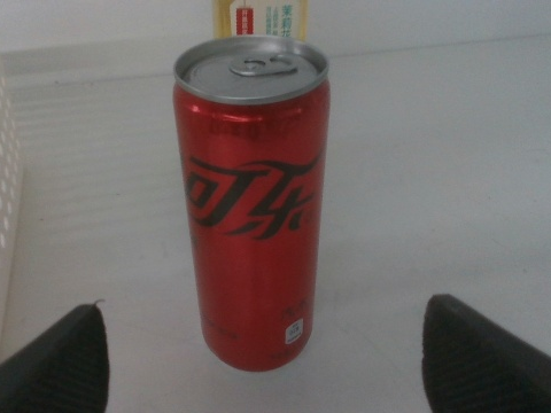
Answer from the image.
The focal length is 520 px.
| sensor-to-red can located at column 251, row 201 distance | 18.5 cm |
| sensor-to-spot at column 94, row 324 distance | 10.9 cm |
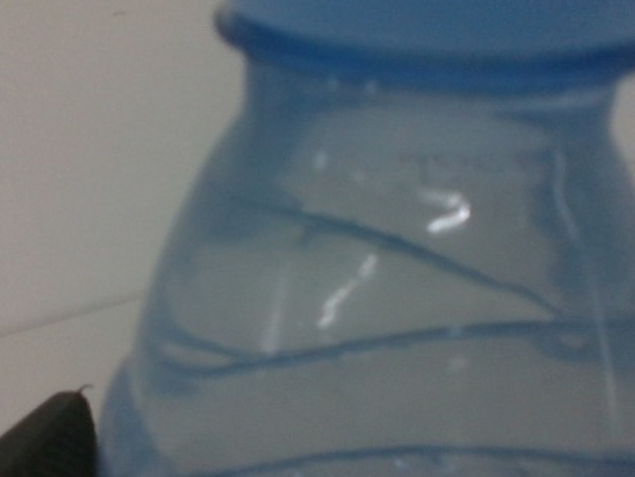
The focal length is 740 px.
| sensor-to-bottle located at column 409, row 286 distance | 31.1 cm |
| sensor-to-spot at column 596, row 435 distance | 10.0 cm |
